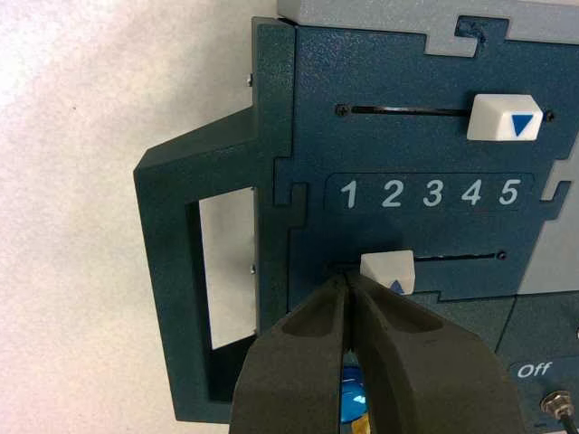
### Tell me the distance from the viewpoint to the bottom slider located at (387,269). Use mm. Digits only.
133

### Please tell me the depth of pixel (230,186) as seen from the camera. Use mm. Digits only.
124

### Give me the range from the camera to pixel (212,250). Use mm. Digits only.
234

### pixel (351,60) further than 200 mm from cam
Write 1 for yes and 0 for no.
0

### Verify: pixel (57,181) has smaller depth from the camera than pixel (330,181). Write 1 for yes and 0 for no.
0

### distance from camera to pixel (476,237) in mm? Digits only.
144

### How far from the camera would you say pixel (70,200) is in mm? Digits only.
214

